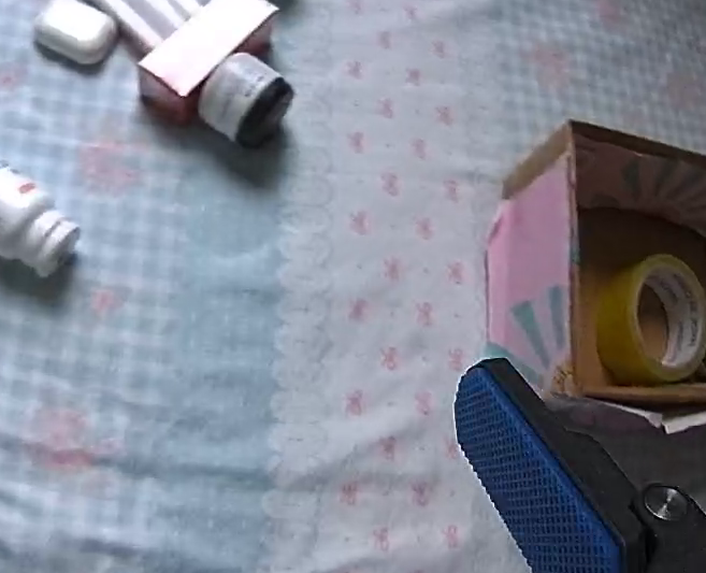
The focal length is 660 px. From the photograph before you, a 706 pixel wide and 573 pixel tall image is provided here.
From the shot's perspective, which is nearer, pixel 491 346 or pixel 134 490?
pixel 134 490

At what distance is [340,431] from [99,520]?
0.518ft

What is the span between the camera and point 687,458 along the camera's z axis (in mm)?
491

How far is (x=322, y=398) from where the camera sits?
42.3 cm

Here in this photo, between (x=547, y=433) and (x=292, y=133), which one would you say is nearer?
(x=547, y=433)

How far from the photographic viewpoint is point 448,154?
1.615 feet

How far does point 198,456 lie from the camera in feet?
1.276

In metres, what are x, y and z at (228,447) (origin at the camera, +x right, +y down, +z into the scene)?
(-0.072, 0.100, 0.396)

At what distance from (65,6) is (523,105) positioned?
1.216 feet

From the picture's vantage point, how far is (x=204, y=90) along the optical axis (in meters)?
0.410

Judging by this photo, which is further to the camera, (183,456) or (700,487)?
(700,487)

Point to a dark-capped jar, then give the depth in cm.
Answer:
(246, 96), 40.4 cm

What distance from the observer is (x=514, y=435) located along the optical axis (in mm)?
105

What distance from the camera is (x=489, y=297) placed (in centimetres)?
47.2

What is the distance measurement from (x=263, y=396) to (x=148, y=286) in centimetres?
10.0

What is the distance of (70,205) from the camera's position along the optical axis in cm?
39.9

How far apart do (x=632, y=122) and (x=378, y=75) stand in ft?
0.821

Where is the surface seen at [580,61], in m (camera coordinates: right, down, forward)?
(0.217, -0.191, 0.557)
